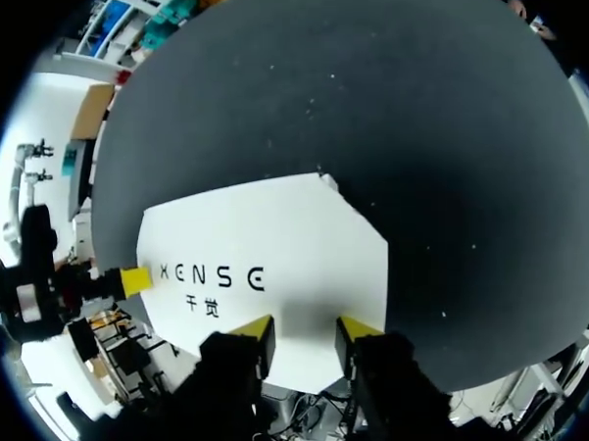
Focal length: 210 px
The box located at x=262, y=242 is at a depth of 5.0 in.
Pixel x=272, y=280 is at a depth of 4.8 in.
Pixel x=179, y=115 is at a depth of 9.0 in.
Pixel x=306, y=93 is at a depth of 6.3 in.
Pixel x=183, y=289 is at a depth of 6.0 in.
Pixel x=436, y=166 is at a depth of 4.8 in.
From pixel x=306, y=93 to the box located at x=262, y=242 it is 5.4 in.
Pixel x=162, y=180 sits 9.3 in from the camera.
